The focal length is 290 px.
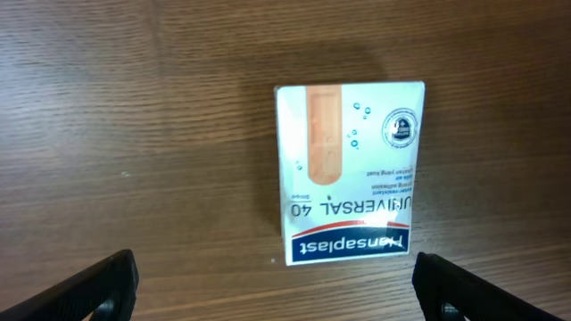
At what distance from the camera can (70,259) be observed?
0.201 m

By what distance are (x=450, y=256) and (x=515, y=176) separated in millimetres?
79

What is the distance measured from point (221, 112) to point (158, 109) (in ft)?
0.130

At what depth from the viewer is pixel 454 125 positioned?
20.4 cm

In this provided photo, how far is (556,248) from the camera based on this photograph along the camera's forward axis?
0.783 ft

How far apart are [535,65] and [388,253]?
16.8cm

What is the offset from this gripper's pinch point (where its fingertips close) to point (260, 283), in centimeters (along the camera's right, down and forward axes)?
(-1.7, 5.9, 12.5)

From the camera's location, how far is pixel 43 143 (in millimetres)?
181

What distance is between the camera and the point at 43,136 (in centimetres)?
18.0

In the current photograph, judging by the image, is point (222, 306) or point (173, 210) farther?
point (222, 306)

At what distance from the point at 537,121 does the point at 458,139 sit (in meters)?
0.062

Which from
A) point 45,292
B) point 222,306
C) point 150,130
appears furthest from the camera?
point 222,306

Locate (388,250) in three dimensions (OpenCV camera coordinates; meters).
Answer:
(0.065, 0.056, 0.177)

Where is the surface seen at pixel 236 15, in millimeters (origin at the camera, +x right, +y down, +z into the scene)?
(-28, -87, 175)

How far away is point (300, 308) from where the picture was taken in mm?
228

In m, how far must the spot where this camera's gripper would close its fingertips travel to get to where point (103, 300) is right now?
0.051

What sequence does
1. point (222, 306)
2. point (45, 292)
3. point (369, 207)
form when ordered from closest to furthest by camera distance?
point (45, 292) → point (369, 207) → point (222, 306)

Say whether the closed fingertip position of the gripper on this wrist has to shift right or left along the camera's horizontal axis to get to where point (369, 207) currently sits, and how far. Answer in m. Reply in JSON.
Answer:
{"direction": "right", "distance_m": 0.050}

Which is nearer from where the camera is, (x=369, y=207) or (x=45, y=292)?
(x=45, y=292)

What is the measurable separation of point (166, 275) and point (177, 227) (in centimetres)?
3.9

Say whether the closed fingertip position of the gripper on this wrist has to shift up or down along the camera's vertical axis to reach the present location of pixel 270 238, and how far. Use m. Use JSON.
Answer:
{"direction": "down", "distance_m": 0.023}

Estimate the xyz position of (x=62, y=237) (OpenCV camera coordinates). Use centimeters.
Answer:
(-15.1, 5.4, 19.7)

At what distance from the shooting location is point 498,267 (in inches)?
9.37

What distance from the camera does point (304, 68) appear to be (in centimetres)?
18.6

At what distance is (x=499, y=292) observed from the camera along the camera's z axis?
0.066 metres

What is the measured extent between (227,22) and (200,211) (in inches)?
4.92

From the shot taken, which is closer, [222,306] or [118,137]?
[118,137]
